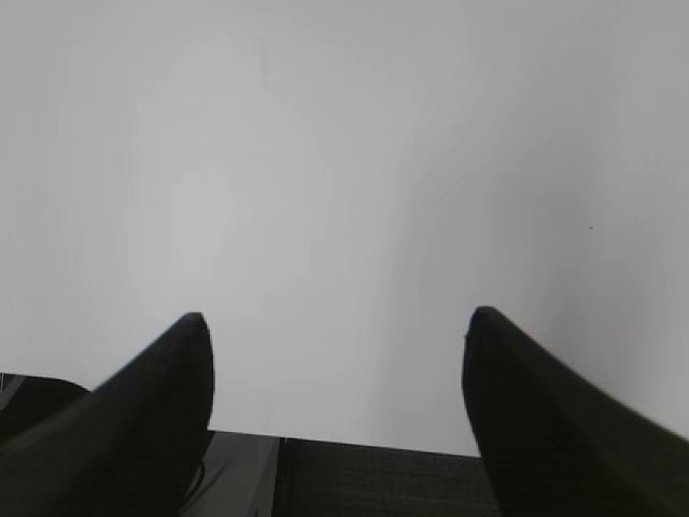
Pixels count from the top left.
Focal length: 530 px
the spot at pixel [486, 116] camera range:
318 millimetres.
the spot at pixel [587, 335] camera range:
333 millimetres.
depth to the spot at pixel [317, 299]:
330 millimetres.
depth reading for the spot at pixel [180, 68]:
316 millimetres.
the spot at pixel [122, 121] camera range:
319 millimetres.
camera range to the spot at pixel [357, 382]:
336 millimetres.
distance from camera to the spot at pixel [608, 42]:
313 millimetres.
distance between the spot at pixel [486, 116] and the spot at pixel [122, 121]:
218 millimetres.
